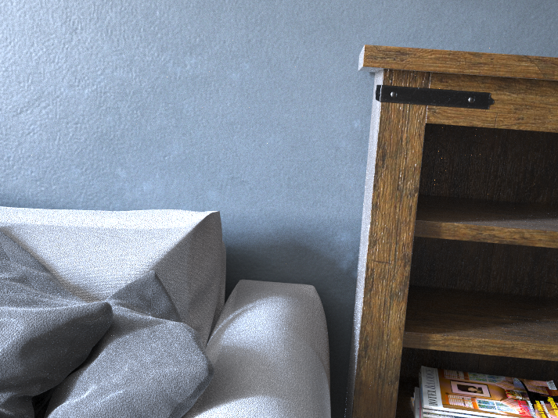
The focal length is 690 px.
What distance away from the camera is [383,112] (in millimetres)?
1293

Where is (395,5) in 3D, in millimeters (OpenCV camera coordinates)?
(280, -491, 1662)

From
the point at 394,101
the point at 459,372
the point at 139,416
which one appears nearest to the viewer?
the point at 139,416

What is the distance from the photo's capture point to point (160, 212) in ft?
5.19

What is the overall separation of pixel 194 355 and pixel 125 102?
2.88ft

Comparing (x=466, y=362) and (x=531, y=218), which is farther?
(x=466, y=362)

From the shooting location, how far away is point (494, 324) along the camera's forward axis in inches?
58.1

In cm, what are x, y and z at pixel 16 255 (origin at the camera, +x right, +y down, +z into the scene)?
(-54, 10, 145)

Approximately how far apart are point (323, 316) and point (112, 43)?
2.81ft

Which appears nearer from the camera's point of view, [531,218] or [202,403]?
[202,403]

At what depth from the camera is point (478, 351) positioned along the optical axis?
54.8 inches

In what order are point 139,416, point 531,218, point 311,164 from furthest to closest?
point 311,164 > point 531,218 > point 139,416

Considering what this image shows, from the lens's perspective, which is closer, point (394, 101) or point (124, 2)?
point (394, 101)

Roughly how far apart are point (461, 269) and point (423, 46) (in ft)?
1.83

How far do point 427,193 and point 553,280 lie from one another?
382 millimetres

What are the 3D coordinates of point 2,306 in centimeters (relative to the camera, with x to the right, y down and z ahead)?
(-48, 17, 121)

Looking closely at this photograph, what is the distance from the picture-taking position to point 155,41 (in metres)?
1.73

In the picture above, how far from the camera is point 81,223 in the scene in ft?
5.08

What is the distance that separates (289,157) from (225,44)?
322 mm

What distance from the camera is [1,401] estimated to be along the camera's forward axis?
3.72 feet

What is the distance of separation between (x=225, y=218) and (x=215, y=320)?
0.26 m

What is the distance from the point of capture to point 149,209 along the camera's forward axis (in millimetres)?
1811

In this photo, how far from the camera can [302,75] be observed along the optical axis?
1.71m
